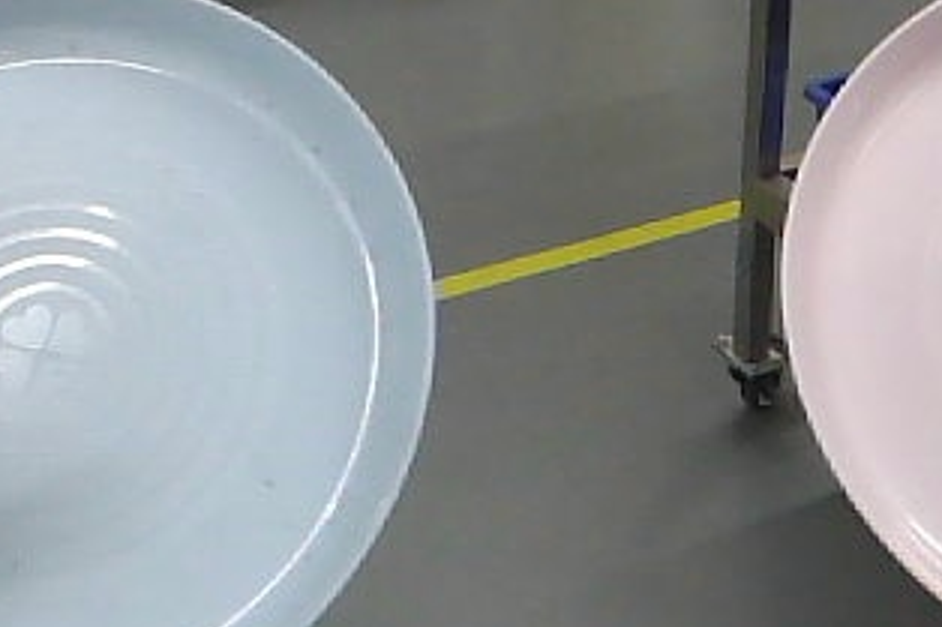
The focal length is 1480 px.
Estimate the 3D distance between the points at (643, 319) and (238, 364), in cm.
200.0
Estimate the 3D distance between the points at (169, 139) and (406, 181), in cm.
6.4
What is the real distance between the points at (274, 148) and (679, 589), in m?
1.567
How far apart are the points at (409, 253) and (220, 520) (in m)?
0.076
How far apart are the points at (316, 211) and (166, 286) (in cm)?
4.1
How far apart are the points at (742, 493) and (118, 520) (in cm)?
171.7
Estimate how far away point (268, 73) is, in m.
0.377
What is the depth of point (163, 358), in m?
0.353
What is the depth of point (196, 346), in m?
0.356
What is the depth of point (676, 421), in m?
2.095
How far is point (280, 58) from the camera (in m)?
0.372
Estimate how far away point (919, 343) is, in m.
0.371
